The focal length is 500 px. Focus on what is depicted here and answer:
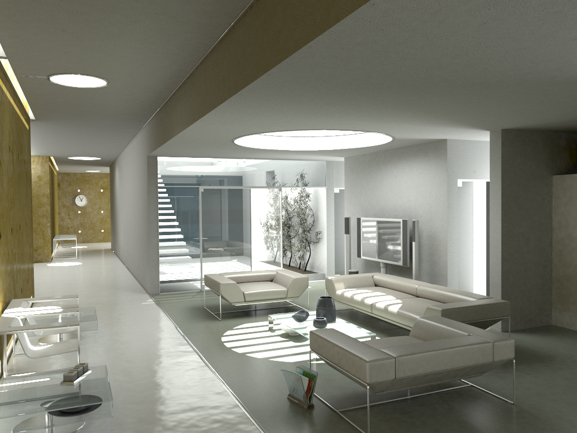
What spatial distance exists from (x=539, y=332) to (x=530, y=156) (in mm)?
2369

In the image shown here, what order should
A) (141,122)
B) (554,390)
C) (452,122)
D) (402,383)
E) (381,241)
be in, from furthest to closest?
(141,122), (381,241), (452,122), (554,390), (402,383)

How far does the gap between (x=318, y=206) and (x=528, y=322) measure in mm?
5666

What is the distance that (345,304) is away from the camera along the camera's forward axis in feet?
24.4

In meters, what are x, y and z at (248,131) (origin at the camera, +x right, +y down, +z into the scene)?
(-0.52, -1.12, 6.53)

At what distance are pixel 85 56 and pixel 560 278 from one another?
6.61 meters

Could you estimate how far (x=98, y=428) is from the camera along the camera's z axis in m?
3.92

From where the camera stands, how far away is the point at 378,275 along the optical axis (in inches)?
314

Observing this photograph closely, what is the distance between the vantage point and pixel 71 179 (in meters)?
23.0

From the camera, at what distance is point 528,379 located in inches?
193

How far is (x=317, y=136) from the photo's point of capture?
8881 mm

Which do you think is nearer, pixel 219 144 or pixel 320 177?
pixel 219 144

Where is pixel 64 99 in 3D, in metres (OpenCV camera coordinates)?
(-3.27, -1.71, 7.29)

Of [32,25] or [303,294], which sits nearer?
[32,25]

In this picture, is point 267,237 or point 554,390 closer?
point 554,390

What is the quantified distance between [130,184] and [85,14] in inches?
354

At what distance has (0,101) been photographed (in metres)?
5.42

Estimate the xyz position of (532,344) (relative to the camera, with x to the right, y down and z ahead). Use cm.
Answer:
(297, 156, 608)

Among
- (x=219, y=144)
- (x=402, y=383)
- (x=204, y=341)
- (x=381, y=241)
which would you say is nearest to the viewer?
(x=402, y=383)

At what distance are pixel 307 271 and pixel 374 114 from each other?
700 cm

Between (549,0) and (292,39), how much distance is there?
147 centimetres

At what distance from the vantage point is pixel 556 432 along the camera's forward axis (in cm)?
377

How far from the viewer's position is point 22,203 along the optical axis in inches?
296
